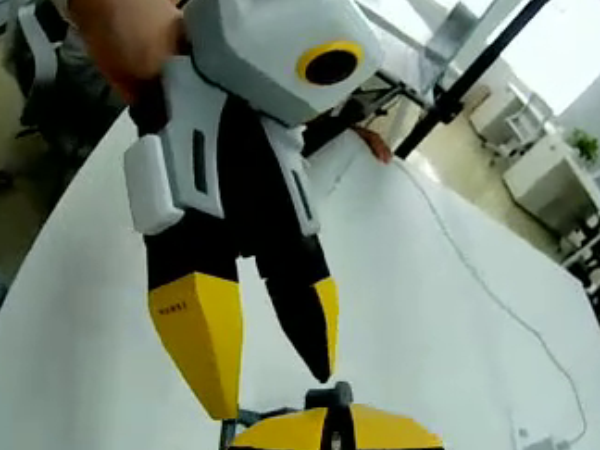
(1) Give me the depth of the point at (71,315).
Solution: Around 248 millimeters.
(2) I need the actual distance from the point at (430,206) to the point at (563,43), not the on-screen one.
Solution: approx 4722 millimeters
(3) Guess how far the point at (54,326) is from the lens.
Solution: Its depth is about 236 millimeters.
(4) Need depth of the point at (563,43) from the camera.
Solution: The depth is 3620 millimeters.
